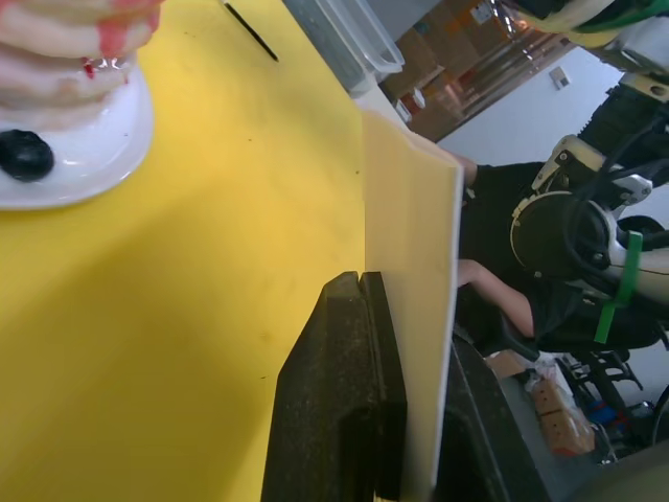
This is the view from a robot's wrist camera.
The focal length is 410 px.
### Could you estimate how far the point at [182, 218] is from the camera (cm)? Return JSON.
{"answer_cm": 15.8}

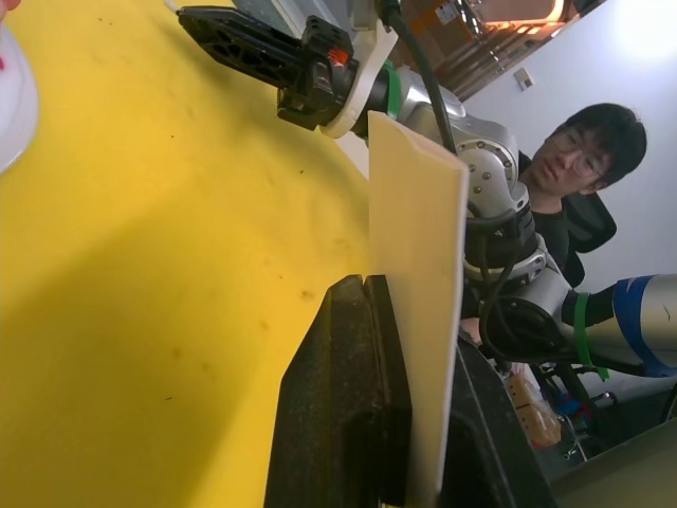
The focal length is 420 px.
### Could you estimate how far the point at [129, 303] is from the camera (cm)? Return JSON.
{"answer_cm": 14.0}

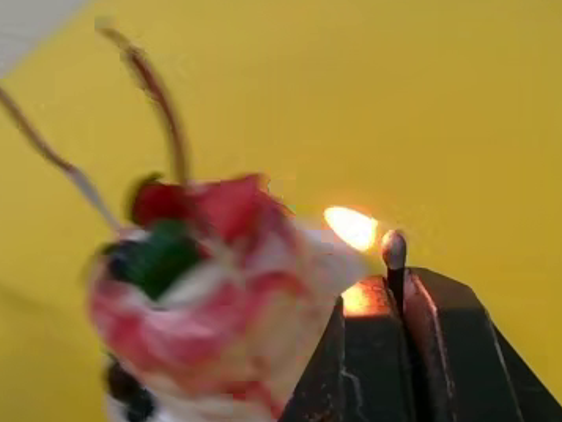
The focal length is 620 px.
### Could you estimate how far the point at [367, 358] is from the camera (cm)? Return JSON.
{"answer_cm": 7.0}

